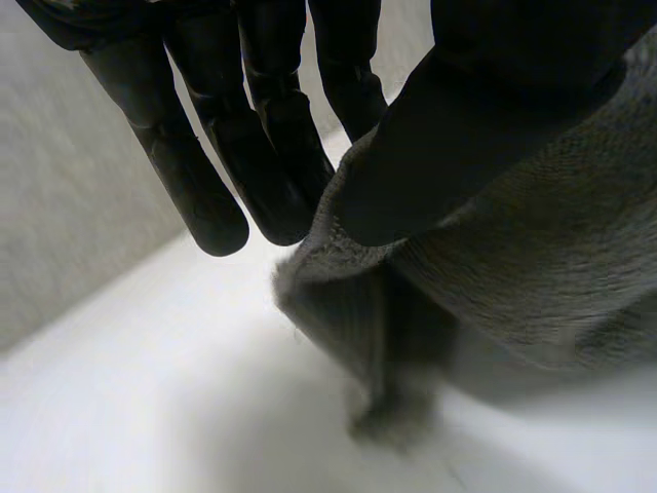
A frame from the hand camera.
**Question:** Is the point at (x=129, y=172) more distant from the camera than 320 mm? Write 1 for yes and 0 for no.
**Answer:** 1

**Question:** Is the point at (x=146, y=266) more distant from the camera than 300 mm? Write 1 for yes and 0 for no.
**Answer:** 1

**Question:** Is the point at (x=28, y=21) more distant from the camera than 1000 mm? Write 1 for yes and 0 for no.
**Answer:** 0

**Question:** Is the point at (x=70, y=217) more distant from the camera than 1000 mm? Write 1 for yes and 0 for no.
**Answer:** 0

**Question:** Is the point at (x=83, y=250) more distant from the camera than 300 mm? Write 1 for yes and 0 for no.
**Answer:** 1

